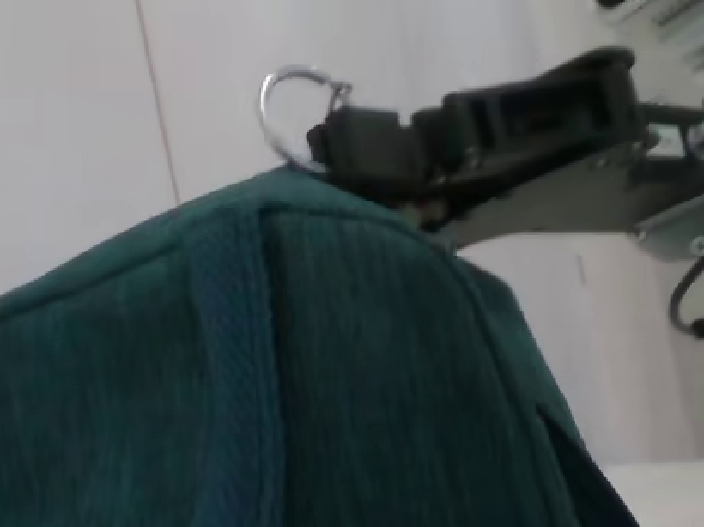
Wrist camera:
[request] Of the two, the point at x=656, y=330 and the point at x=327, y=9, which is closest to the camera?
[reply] It's the point at x=327, y=9.
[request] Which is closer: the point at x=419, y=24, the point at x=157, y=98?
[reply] The point at x=157, y=98 is nearer the lens.
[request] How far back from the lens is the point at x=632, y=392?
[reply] 4.7 ft from the camera.
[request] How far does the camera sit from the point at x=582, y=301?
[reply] About 4.3 ft.
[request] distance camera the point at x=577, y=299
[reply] The camera is 4.2 ft from the point at x=577, y=299.
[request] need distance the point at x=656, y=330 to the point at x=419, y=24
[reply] My estimate is 2.5 ft.
